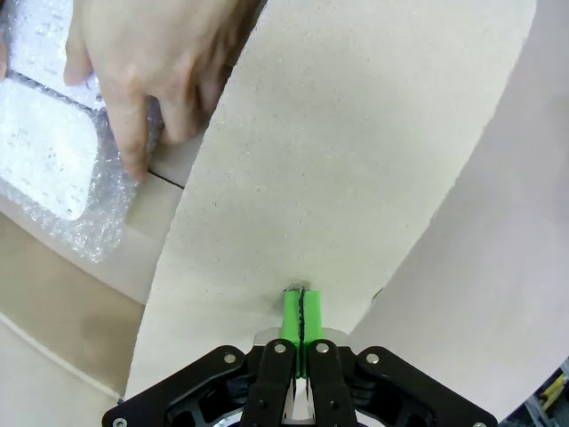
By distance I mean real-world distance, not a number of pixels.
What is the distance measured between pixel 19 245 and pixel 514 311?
48.4cm

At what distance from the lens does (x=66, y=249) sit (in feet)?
0.839

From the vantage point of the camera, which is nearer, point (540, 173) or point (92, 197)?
point (92, 197)

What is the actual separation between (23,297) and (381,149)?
0.927ft

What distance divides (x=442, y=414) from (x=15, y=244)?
34.7 centimetres

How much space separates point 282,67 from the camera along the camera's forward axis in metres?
0.109

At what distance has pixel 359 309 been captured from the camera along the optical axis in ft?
0.494

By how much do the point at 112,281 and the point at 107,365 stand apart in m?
0.086

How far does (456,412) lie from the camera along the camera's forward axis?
0.070 meters

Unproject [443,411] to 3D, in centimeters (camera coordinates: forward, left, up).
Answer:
(7.2, -4.3, -5.3)

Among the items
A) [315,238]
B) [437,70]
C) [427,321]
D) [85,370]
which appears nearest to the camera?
[437,70]

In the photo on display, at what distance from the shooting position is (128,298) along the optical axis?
0.267 meters

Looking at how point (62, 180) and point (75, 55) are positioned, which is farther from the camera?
point (62, 180)

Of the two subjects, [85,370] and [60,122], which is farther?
[85,370]

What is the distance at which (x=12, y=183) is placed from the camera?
6.34 inches

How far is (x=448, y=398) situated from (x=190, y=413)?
0.255 ft

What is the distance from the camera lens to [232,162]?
124 mm

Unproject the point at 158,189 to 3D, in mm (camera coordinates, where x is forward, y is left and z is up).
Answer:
(229, 96, 24)

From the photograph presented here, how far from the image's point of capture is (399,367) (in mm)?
92

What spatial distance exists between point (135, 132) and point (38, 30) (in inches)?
3.91

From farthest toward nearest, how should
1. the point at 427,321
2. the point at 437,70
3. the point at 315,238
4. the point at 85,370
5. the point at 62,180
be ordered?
the point at 427,321 → the point at 85,370 → the point at 62,180 → the point at 315,238 → the point at 437,70

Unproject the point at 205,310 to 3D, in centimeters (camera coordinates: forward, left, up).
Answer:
(15.1, 4.0, -4.3)

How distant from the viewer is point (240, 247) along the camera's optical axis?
0.452 ft
